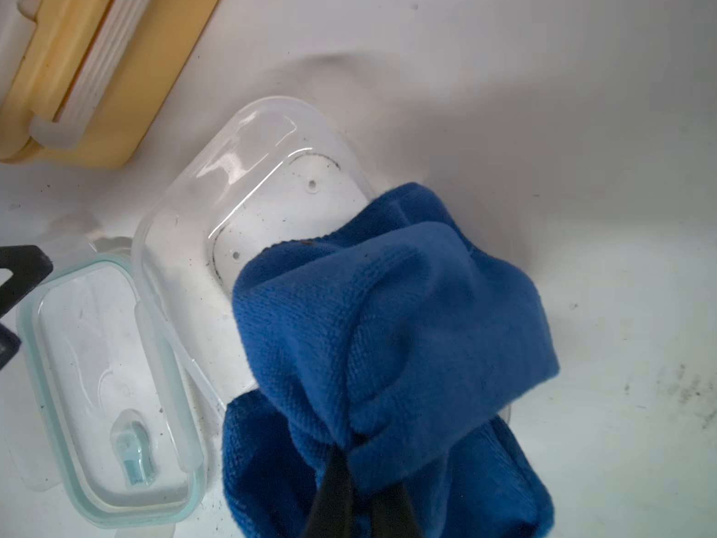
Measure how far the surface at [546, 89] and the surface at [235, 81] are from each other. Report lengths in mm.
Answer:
around 194 millimetres
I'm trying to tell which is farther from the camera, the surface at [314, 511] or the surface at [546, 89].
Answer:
the surface at [546, 89]
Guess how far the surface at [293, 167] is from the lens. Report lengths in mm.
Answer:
around 207 millimetres
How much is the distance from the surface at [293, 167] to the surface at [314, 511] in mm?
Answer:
around 185 millimetres
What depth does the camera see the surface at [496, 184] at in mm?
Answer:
around 183 millimetres
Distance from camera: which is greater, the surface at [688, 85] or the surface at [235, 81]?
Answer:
the surface at [235, 81]
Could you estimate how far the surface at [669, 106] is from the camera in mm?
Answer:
around 162 millimetres
